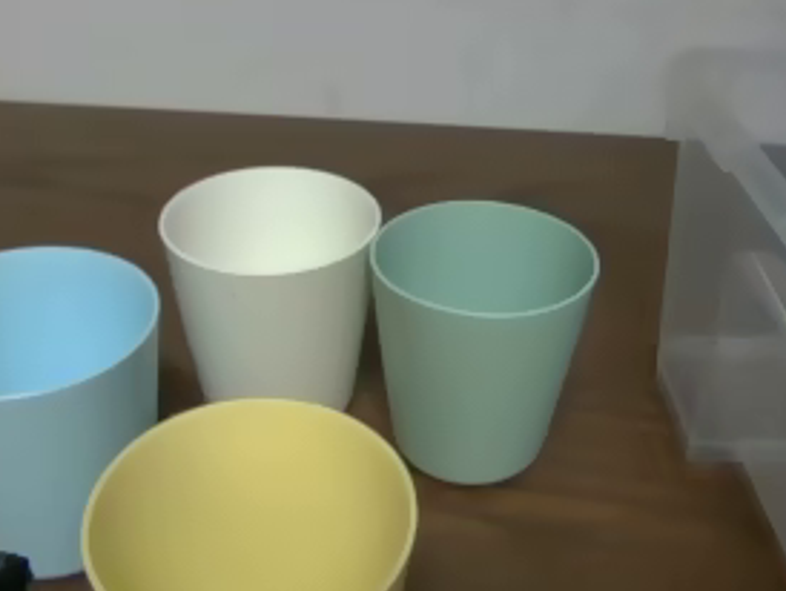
For a two-finger grasp, how wide is the teal cup at pixel (486, 265)? I need it in mm. Answer: 68 millimetres
Give me the depth of the teal cup at pixel (486, 265). I need it in mm. Answer: 353 millimetres
In the real world, how long is the teal cup at pixel (486, 265)? I need it in mm. Answer: 100 millimetres
Of the yellow cup at pixel (248, 532) and the blue cup at pixel (18, 334), which sits deeper in the scene? Answer: the blue cup
Not the pixel distance, the real one: how far is the yellow cup at pixel (248, 532) from the teal cup at pixel (486, 265)? I need it in mm. Answer: 138 millimetres
